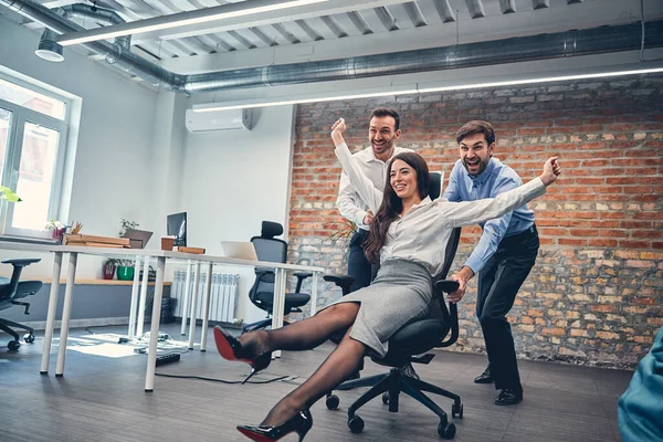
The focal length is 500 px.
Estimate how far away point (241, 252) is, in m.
3.307
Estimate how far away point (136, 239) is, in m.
3.533
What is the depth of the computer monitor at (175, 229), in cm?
363.6
